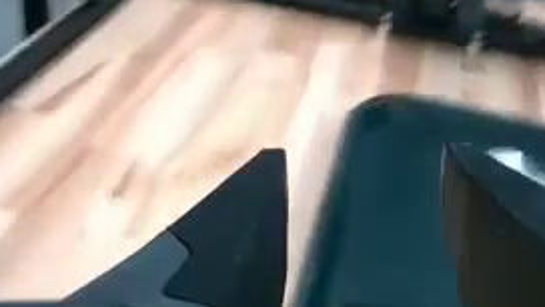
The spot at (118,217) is 0.0 cm above the table.
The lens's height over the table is 36.3 cm.
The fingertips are 29.2 cm off the table.
